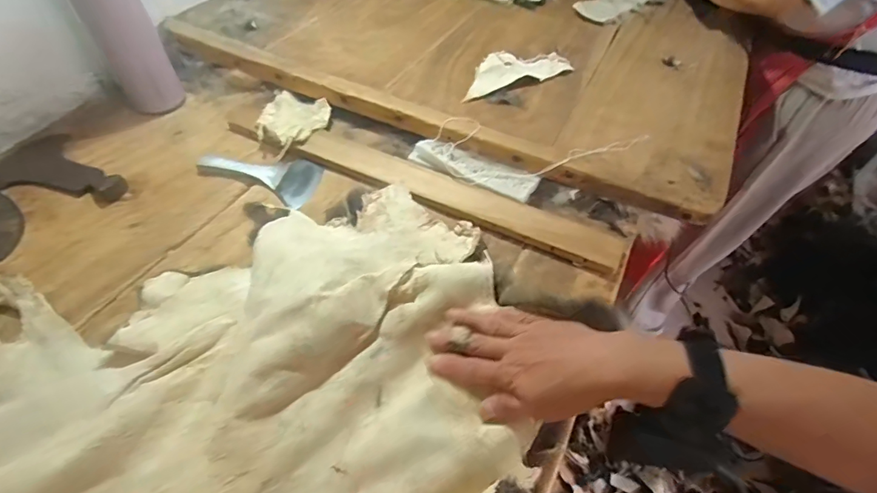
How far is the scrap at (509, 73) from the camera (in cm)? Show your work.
Endpoints: (463, 98), (573, 68)
Real size ≈ 15.4 cm
Size in pixels = √((573 - 463)² + (98 - 68)²) = 114 px
Focal length ≈ 470 px
Distance from the camera = focal length · real size / size in pixels = 470 · 15.4 / 114 = 63.5 cm
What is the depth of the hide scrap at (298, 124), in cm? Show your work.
Endpoints: (260, 141), (325, 98)
Real size ≈ 9.7 cm
Size in pixels = √((325 - 260)² + (141 - 98)²) = 78 px
Distance from the camera = focal length · real size / size in pixels = 470 · 9.7 / 78 = 58.4 cm
